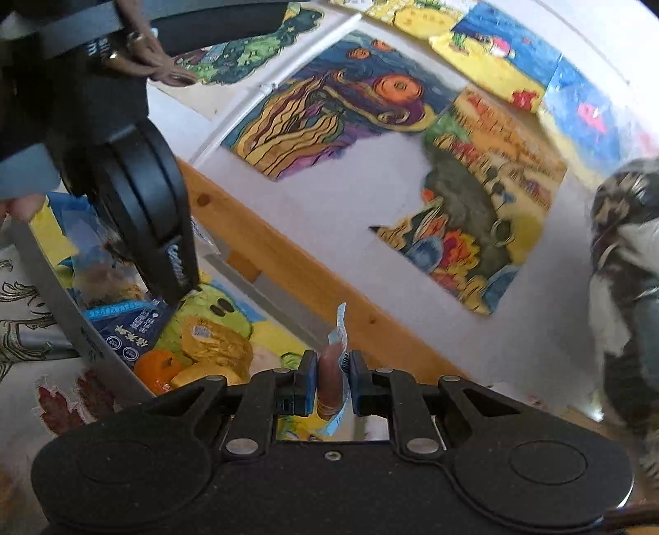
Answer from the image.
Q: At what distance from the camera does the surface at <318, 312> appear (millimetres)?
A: 385
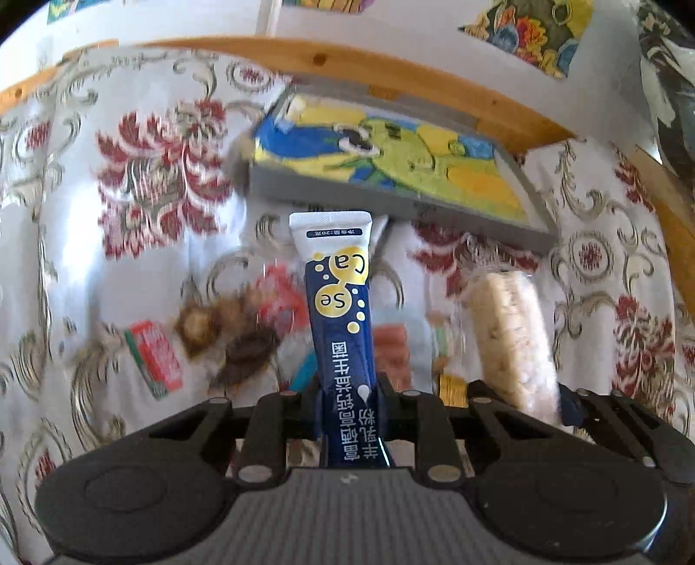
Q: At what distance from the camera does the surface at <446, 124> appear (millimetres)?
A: 450
